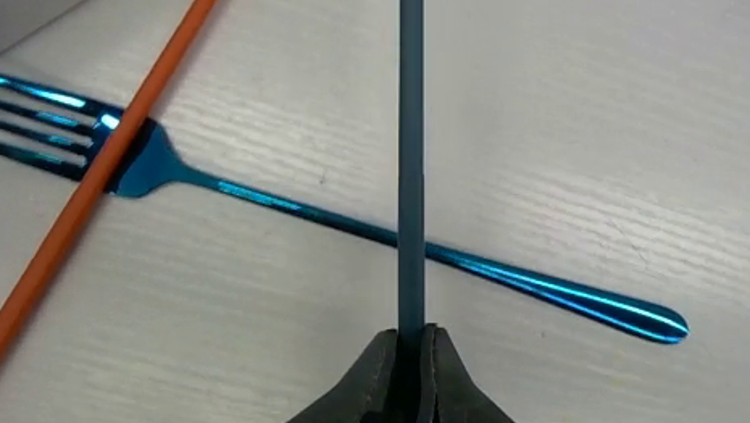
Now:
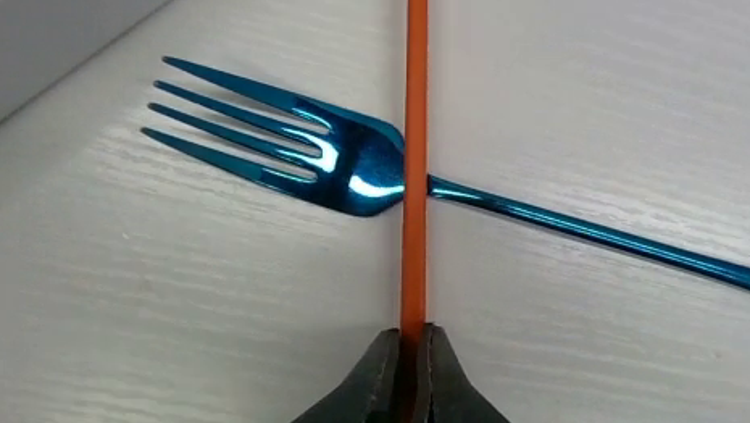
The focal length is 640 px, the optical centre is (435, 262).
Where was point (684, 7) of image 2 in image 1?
[529, 31]
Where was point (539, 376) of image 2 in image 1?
hidden
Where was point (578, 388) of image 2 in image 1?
hidden
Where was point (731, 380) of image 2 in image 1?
[553, 355]
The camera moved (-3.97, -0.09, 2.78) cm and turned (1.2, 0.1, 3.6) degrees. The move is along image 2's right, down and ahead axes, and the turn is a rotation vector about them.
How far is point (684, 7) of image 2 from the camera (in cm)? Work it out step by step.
Same point in image 1: (529, 31)
Lens distortion: small
With the camera's turn undone = (529, 31) rotated by (-1.2, -0.1, -3.6) degrees = (513, 41)
Shift in x = 513 - 684 = -171 px
Pixels from centre = 513 - 435 = 78 px
Depth = (focal length · move right - pixels from centre · move ahead) / shift = (640 · (-3.97) - 78 · 2.78) / (-171) = (-2540.8 - 216.84) / (-171) = -2757.64 / (-171) = 16.1 cm
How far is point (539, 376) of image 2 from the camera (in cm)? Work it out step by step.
Same point in image 1: hidden, so can't triangulate
Estimated depth ≈ 15.9 cm
